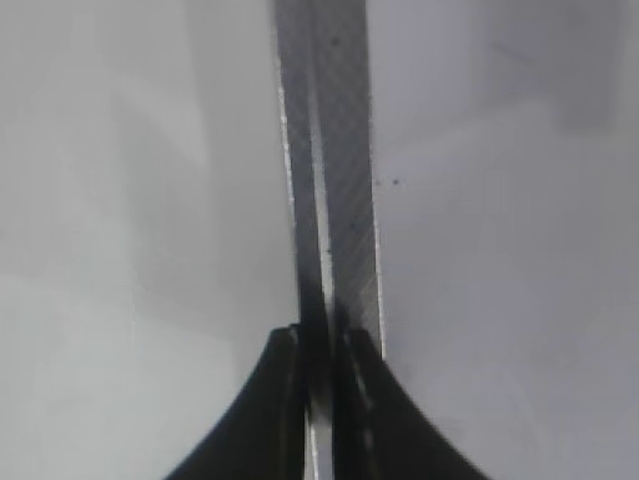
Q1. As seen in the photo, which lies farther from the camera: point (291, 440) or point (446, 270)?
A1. point (446, 270)

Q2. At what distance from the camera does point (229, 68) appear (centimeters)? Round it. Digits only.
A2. 16

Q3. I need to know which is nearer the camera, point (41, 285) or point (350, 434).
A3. point (350, 434)

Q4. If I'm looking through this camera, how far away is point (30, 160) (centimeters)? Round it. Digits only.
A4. 17

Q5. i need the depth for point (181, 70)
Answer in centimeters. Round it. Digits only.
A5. 16

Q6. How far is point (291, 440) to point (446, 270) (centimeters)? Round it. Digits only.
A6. 10

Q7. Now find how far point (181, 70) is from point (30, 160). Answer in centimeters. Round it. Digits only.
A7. 5

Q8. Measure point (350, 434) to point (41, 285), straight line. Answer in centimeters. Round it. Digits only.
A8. 12

